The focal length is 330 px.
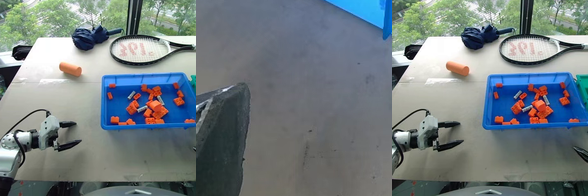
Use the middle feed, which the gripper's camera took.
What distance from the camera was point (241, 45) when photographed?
179 millimetres

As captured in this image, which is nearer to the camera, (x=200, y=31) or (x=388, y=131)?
(x=388, y=131)

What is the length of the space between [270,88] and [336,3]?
65mm

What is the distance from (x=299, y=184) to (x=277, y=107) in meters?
0.038

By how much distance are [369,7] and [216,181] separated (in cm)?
12.6

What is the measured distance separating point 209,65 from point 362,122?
8.4cm

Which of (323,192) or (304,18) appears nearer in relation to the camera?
(323,192)

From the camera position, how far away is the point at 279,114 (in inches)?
6.16

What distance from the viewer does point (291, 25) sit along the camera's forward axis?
182 mm

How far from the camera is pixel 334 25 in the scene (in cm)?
17.8

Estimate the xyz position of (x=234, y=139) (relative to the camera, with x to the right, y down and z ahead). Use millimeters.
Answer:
(-15, 11, 89)

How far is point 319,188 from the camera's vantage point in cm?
13.8

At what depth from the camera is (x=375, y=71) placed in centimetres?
16.1

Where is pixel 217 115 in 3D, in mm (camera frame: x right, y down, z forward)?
(-18, 4, 78)

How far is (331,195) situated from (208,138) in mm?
78

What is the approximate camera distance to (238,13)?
7.50 inches

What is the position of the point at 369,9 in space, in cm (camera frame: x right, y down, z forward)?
(4.1, -4.8, 16.9)

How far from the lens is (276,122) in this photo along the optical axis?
0.155m

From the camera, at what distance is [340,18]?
0.180 meters

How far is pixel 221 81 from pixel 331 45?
0.060 metres
